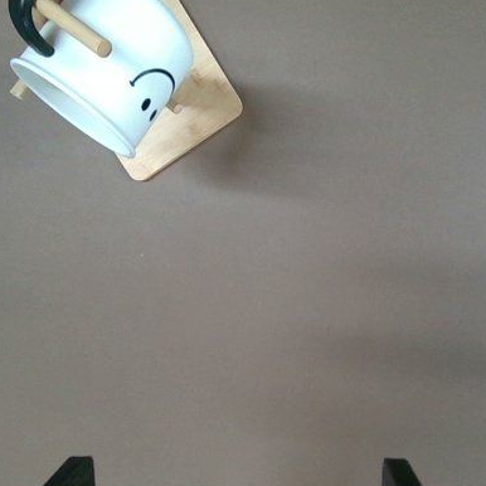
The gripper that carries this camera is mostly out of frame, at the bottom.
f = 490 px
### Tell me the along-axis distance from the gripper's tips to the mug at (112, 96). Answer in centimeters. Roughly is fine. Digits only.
16

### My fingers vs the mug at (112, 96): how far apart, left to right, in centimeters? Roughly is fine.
9 left

